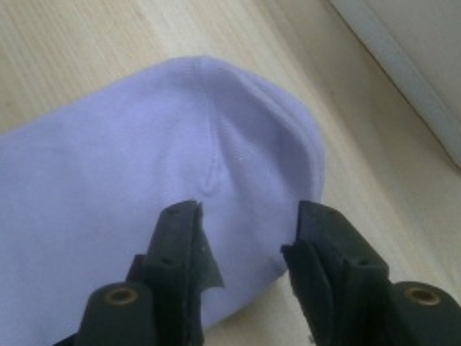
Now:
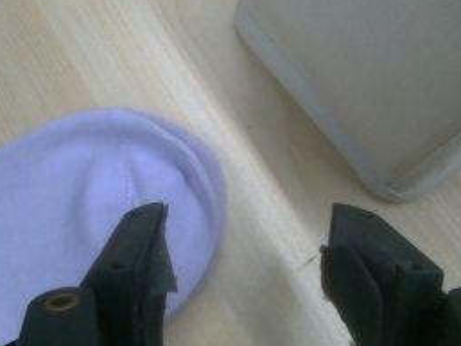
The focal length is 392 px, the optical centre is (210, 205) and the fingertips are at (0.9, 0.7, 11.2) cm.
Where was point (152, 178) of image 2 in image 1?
[241, 140]
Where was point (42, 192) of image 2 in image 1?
[122, 151]
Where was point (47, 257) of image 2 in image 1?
[129, 221]
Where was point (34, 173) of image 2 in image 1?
[114, 128]
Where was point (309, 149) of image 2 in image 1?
[395, 120]
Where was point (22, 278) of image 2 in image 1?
[100, 242]
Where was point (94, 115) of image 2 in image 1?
[181, 65]
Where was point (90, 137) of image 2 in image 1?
[175, 90]
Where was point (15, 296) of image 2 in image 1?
[93, 261]
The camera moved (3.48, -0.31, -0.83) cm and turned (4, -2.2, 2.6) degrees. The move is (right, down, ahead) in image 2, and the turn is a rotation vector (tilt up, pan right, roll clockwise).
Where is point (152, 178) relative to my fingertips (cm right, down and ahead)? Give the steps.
In image 1: (241, 140)
Lens distortion: small
Without the rotation = (241, 140) rotated by (-4, 2.2, -2.6) degrees = (253, 166)
Shift in x = 253 - 152 = 101 px
Pixels from centre = 253 - 210 = 43 px
Depth = (focal length * move right - pixels from centre * move ahead) / shift = (392 * 3.48 - 43 * (-0.83)) / 101 = (1364.16 - (-35.69)) / 101 = 1399.85 / 101 = 13.9 cm
Right of the camera = (x - centre x) * depth / focal length = (152 - 210) * 13.9 / 392 = -2.1 cm
Down from the camera = (y - centre y) * depth / focal length = (178 - 205) * 13.9 / 392 = -1.0 cm
Offset = (right, down, depth) - fingertips = (-2.1, -1.0, 13.9) - (0.9, 0.7, 11.2) = (-3.0, -1.7, 2.7) cm
Between the fingers? no
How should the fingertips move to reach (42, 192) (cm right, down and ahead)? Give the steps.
In image 1: (122, 151)
Lens distortion: small
Without the rotation = (122, 151) rotated by (-4, 2.2, -2.6) degrees = (137, 183)
Shift in x = 137 - 42 = 95 px
Pixels from centre = 137 - 210 = -73 px
Depth = (focal length * move right - pixels from centre * move ahead) / shift = (392 * 3.48 - (-73) * (-0.83)) / 95 = (1364.16 - 60.59) / 95 = 1303.57 / 95 = 13.7 cm
Right of the camera = (x - centre x) * depth / focal length = (42 - 210) * 13.7 / 392 = -5.9 cm
Down from the camera = (y - centre y) * depth / focal length = (192 - 205) * 13.7 / 392 = -0.5 cm
Offset = (right, down, depth) - fingertips = (-5.9, -0.5, 13.7) - (0.9, 0.7, 11.2) = (-6.8, -1.2, 2.5) cm
Between the fingers? no
